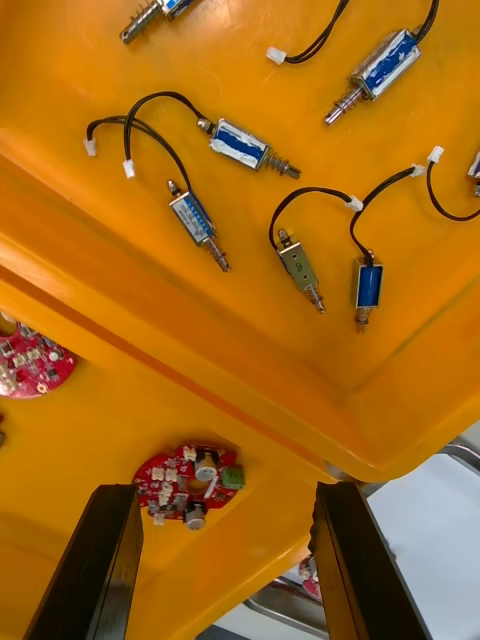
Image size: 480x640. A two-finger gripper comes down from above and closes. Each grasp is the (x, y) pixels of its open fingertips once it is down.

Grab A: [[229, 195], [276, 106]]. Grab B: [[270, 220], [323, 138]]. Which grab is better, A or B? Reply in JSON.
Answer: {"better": "A", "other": "blocked"}

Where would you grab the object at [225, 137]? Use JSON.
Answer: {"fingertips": [[233, 183], [265, 116]]}

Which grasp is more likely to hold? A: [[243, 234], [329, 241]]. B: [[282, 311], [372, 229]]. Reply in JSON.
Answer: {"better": "A", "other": "blocked"}

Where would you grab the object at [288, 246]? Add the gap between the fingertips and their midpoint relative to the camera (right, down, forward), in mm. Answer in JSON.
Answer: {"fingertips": [[275, 285], [349, 175]], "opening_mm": 76, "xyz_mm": [47, -45, 232]}

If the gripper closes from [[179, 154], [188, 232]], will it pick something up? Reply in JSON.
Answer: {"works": false, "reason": "too_narrow"}

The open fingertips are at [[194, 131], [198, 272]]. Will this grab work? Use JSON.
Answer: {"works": false, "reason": "blocked"}

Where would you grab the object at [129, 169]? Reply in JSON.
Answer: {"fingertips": [[156, 218], [214, 170]]}

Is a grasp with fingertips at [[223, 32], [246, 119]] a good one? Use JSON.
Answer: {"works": false, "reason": "misses"}

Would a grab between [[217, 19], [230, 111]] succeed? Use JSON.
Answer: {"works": false, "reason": "misses"}

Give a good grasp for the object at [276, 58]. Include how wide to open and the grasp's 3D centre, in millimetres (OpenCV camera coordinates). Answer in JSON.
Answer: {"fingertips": [[291, 3], [300, 97]], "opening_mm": 41, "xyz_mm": [33, -130, 196]}

